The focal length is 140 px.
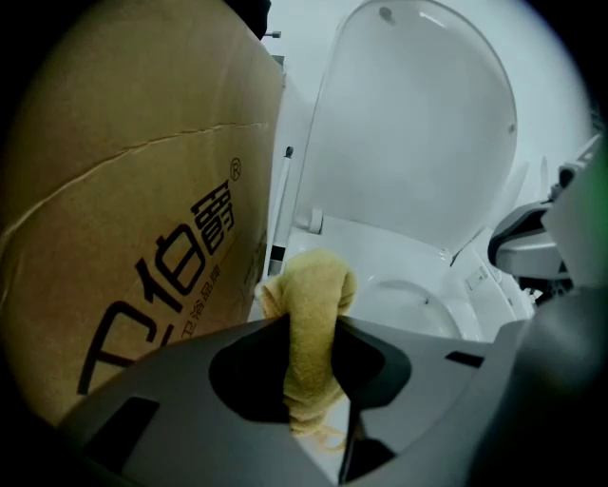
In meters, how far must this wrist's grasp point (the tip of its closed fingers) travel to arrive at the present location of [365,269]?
0.097

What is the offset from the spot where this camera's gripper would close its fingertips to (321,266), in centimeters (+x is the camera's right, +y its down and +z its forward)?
(0.4, -3.7, -0.9)

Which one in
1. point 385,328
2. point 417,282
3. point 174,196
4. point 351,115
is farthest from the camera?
point 417,282

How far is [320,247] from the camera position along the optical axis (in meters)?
0.176

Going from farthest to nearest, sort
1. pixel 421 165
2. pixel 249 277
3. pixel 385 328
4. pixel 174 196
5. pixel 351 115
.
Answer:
1. pixel 249 277
2. pixel 421 165
3. pixel 351 115
4. pixel 174 196
5. pixel 385 328

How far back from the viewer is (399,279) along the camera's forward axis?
0.598 feet

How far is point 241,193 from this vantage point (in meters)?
0.228

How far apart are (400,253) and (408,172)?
12.0 cm

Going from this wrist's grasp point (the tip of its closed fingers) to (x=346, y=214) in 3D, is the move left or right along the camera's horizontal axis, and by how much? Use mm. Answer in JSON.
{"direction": "right", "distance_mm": 55}

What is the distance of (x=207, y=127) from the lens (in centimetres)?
10.0

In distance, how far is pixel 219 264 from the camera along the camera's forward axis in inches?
7.82

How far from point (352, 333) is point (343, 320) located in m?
0.020

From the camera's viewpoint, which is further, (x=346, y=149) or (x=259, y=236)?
(x=259, y=236)

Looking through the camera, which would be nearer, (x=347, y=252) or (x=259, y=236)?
(x=347, y=252)

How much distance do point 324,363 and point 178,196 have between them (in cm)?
17.2

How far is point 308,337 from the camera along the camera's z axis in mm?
79

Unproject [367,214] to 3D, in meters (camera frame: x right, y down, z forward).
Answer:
(0.094, -0.045, 0.203)

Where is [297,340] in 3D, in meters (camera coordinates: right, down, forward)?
(-0.004, 0.060, 0.080)

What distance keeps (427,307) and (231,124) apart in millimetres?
461

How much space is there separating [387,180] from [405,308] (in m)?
0.272

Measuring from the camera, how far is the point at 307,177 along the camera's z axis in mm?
168

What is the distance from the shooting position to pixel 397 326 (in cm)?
26.5

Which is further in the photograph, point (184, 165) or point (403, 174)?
point (403, 174)

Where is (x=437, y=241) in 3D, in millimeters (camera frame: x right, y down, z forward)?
(259, -7, 220)

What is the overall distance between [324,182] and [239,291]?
0.297 m

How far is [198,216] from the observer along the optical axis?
0.132 metres

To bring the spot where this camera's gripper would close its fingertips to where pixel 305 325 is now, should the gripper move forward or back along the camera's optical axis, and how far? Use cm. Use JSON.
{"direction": "back", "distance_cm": 2.7}
